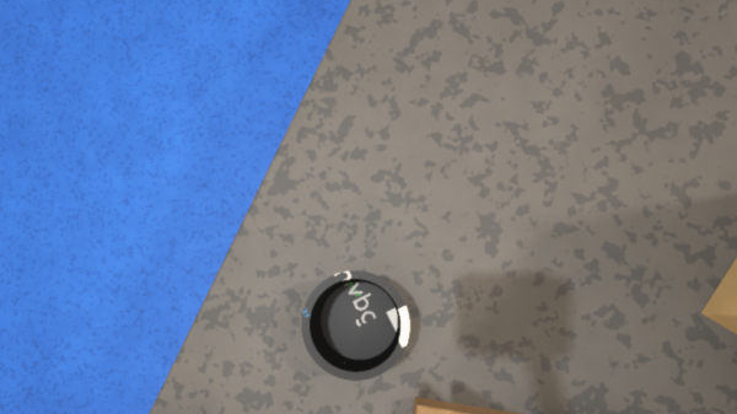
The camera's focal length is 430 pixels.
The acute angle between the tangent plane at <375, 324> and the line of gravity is 90°.
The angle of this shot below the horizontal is 79°.
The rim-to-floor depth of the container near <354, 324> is 0.03 metres.
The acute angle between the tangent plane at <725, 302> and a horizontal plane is 90°.
